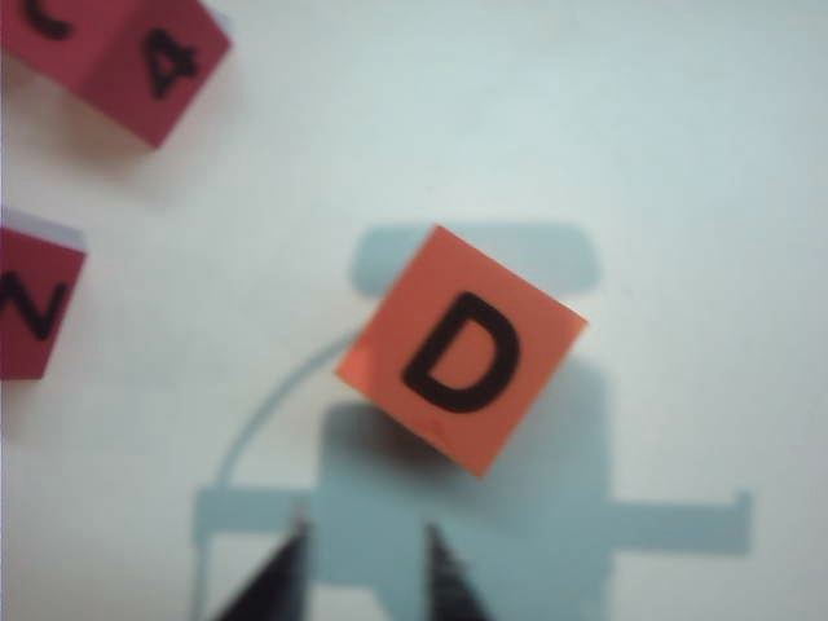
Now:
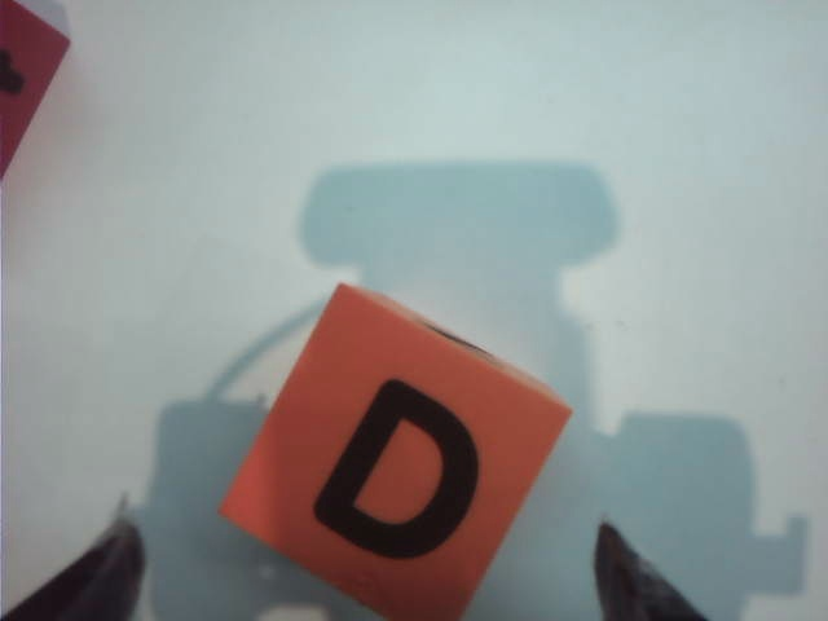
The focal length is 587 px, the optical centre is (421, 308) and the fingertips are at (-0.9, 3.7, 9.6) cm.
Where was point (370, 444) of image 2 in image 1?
[445, 334]
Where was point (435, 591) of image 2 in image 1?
[480, 438]
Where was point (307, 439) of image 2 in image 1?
[401, 327]
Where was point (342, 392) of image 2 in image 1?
[429, 297]
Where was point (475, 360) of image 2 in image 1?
[524, 281]
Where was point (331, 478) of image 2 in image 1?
[415, 355]
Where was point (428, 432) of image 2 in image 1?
[487, 329]
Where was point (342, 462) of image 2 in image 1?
[424, 345]
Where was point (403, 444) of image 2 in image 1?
[467, 335]
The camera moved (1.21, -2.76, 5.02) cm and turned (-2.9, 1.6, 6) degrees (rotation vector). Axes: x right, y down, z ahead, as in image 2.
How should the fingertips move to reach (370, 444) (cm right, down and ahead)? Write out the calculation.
Same point in image 1: (445, 334)
Lens distortion: small
Without the rotation = (445, 334) rotated by (2.9, -1.6, -6) degrees = (430, 303)
Parallax in y = 303 - 444 = -141 px
Pixels from centre = 303 - 308 = -5 px
Depth = (focal length * move down - pixels from centre * move ahead) / parallax = (587 * (-2.76) - (-5) * 5.02) / (-141) = (-1620.12 - (-25.1)) / (-141) = -1595.02 / (-141) = 11.3 cm
Right of the camera = (x - centre x) * depth / focal length = (370 - 421) * 11.3 / 587 = -1.0 cm
Down from the camera = (y - centre y) * depth / focal length = (444 - 308) * 11.3 / 587 = 2.6 cm
Offset = (right, down, depth) - fingertips = (-1.0, 2.6, 11.3) - (-0.9, 3.7, 9.6) = (-0.1, -1.1, 1.7) cm
Between the fingers? no
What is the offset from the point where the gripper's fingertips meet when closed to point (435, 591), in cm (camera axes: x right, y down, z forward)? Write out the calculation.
Same point in image 1: (480, 438)
Lens distortion: small
Without the rotation = (480, 438) rotated by (2.9, -1.6, -6) degrees = (475, 401)
Parallax in y = 401 - 591 = -190 px
Pixels from centre = 401 - 308 = 93 px
Depth = (focal length * move down - pixels from centre * move ahead) / parallax = (587 * (-2.76) - 93 * 5.02) / (-190) = (-1620.12 - 466.86) / (-190) = -2086.98 / (-190) = 11.0 cm
Right of the camera = (x - centre x) * depth / focal length = (435 - 421) * 11.0 / 587 = 0.3 cm
Down from the camera = (y - centre y) * depth / focal length = (591 - 308) * 11.0 / 587 = 5.3 cm
Offset = (right, down, depth) - fingertips = (0.3, 5.3, 11.0) - (-0.9, 3.7, 9.6) = (1.2, 1.6, 1.4) cm
Between the fingers? no
